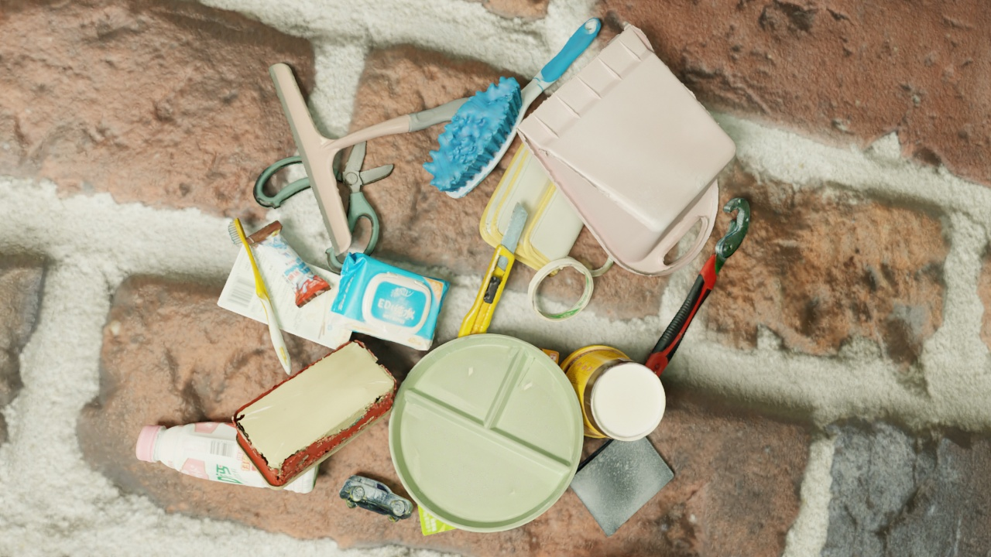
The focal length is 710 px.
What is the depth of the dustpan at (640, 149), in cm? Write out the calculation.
Opposite edges: (561, 84), (700, 251)
Real size: about 27.6 cm
Size in pixels = sqrt((700 - 561)^2 + (251 - 84)^2) = 217 px
Depth = focal length * real size / size in pixels = 710 * 27.6 / 217 = 90.3 cm
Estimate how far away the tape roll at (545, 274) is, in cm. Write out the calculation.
Opposite edges: (528, 288), (593, 288)
Real size: about 8.3 cm
Size in pixels = 593 - 528 = 65 px
Depth = focal length * real size / size in pixels = 710 * 8.3 / 65 = 90.7 cm
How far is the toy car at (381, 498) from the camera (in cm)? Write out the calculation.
Opposite edges: (341, 488), (413, 510)
Real size: about 9.0 cm
Size in pixels = sqrt((413 - 341)^2 + (510 - 488)^2) = 75 px
Depth = focal length * real size / size in pixels = 710 * 9.0 / 75 = 85.2 cm
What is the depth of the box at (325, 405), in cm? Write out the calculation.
Opposite edges: (247, 457), (383, 365)
Real size: about 18.1 cm
Size in pixels = sqrt((383 - 247)^2 + (457 - 365)^2) = 164 px
Depth = focal length * real size / size in pixels = 710 * 18.1 / 164 = 78.4 cm
